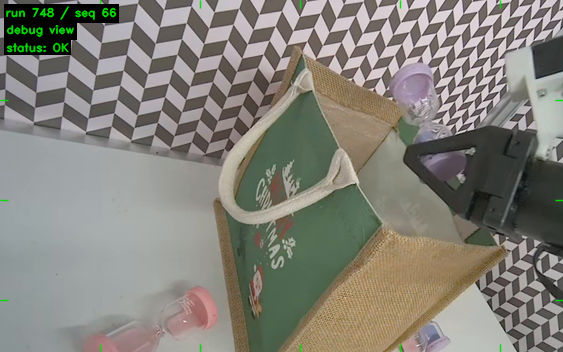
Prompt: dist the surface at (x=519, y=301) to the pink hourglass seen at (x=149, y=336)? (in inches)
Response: My estimate is 27.9in.

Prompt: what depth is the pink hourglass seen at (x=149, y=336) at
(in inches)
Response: Its depth is about 13.3in.

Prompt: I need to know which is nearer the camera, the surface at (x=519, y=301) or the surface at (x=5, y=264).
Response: That would be the surface at (x=5, y=264).

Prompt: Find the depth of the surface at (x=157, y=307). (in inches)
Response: Around 15.2in.

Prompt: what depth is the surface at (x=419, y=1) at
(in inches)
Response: Looks like 20.4in.

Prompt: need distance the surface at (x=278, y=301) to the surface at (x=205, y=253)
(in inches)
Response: 5.6in or so.

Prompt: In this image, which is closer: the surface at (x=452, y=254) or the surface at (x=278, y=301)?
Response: Should be the surface at (x=452, y=254).

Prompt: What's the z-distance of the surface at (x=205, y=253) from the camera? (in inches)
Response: 17.9in or so.

